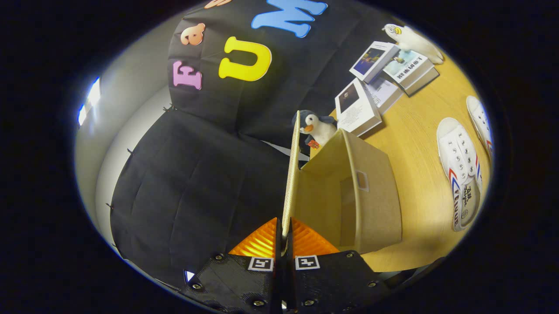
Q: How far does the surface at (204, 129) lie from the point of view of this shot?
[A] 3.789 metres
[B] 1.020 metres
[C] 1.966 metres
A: B
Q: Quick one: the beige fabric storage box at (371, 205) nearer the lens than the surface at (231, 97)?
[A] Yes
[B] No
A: A
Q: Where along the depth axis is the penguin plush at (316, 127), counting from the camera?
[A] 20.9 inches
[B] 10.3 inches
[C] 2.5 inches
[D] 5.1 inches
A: A
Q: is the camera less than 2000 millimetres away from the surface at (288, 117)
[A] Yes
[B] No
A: A
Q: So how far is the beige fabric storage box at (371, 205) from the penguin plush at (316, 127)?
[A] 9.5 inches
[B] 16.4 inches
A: B
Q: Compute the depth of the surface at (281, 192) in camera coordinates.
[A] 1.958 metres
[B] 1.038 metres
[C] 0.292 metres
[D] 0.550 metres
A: B
